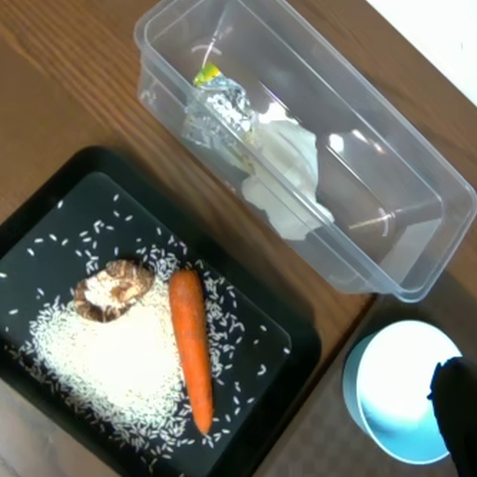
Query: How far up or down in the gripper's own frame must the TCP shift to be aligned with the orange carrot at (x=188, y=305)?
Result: 16.3 centimeters down
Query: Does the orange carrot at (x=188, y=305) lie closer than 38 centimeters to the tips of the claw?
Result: Yes
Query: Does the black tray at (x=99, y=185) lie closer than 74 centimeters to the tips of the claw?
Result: Yes
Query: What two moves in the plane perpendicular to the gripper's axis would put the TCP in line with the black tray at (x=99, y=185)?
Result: 10.4 centimeters left / 8.4 centimeters down
